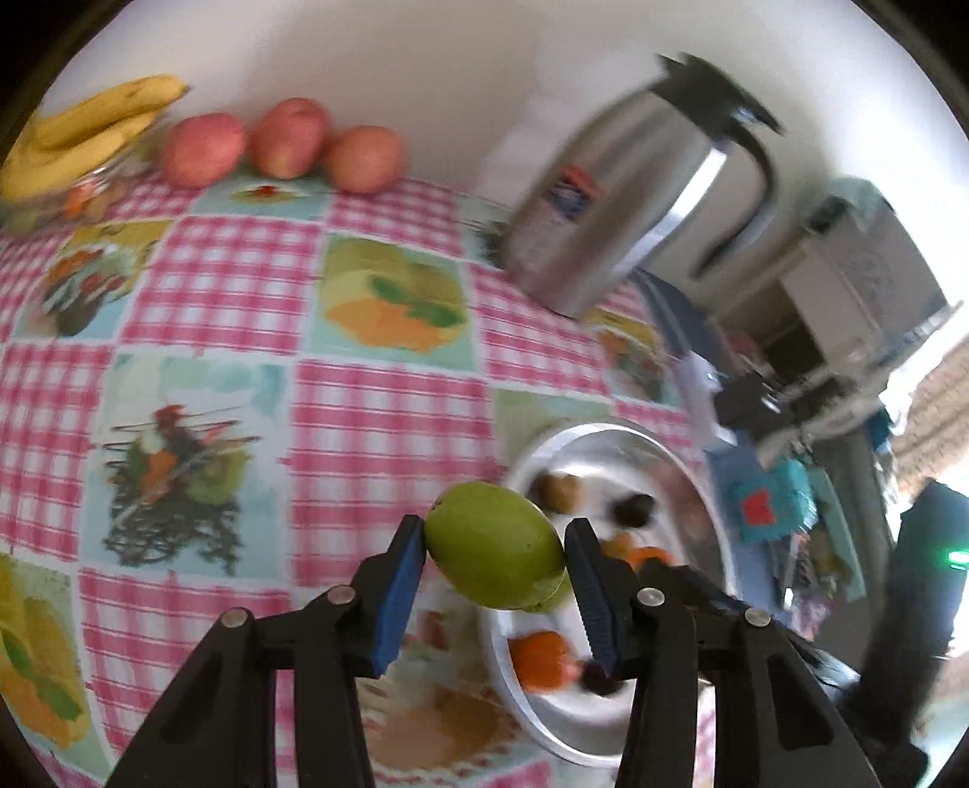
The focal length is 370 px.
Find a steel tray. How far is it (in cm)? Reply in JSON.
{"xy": [691, 479], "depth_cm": 27.4}
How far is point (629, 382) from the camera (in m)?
0.339
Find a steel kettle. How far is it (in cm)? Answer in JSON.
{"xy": [630, 182], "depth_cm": 22.3}
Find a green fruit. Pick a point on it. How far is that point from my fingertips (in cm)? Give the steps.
Where the fingertips would meet: at (490, 524), depth ≈ 13.1 cm
Green fruit: at (494, 555), depth ≈ 10.2 cm
Forward = object depth - fingertip depth = 10.2 - 13.1 = -2.9 cm
Right of the fingertips ≈ 0.1 cm
Down from the fingertips ≈ 0.2 cm
Total distance = √(forward² + right² + down²) = √((-2.9)² + 0.1² + 0.2²) = 2.9 cm
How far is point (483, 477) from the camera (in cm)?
22.0
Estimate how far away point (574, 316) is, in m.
0.340
